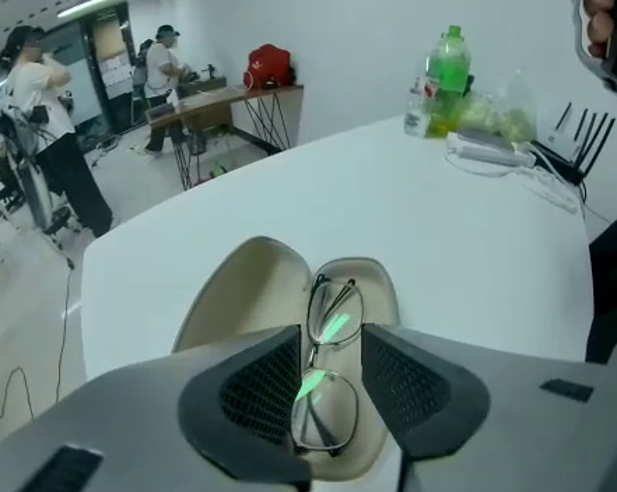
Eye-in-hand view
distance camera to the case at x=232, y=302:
0.17 meters
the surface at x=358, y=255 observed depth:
0.23 meters
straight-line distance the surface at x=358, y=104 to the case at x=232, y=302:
1.25 meters
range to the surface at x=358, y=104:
1.02 meters
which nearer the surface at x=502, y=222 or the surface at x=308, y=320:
the surface at x=308, y=320
